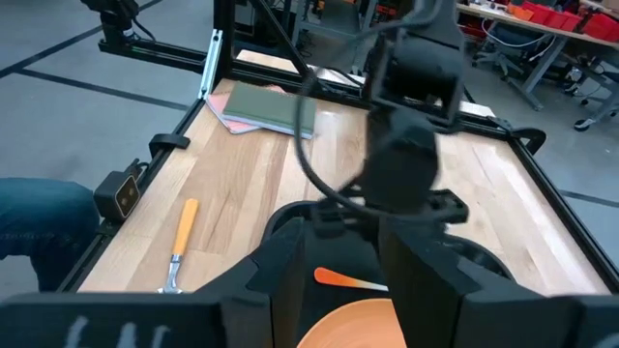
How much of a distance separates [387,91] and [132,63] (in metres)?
2.750

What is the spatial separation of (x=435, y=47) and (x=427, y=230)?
16.8 centimetres

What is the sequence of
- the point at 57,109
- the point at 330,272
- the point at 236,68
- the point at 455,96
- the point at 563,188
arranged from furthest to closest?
the point at 563,188 > the point at 57,109 > the point at 236,68 > the point at 330,272 > the point at 455,96

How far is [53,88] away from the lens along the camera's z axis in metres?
2.033

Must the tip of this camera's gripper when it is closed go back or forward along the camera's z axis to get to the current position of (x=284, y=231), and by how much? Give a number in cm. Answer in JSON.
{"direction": "back", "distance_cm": 1.8}

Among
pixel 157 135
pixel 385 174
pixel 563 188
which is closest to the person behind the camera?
pixel 385 174

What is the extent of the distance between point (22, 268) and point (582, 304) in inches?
64.08

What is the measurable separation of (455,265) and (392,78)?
24.7 centimetres

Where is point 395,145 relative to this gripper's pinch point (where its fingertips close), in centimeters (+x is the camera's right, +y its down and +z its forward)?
(5.2, -4.0, 12.5)

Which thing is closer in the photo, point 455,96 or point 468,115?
point 455,96

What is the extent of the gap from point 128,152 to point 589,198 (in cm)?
297.3

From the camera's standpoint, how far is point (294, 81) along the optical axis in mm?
746

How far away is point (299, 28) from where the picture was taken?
2.731 metres

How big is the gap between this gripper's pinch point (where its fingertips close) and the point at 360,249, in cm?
34.3

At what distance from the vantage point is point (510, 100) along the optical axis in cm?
319.3

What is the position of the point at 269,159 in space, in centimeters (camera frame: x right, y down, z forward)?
(-7.2, -2.5, 53.9)

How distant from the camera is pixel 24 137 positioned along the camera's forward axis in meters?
1.664

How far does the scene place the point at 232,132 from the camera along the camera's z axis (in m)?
0.574

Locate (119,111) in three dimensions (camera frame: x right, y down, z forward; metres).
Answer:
(-1.221, -0.400, 1.973)

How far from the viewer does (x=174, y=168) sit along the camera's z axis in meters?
0.483

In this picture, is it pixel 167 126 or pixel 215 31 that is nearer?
pixel 215 31

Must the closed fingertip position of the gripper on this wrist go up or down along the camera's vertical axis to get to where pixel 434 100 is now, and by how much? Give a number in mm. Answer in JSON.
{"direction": "up", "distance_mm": 87}

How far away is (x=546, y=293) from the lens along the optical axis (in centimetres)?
44.2

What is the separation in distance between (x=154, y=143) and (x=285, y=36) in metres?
0.357

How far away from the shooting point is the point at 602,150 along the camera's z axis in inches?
106.99

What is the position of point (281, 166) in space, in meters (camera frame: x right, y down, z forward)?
(-0.050, -0.013, 0.533)
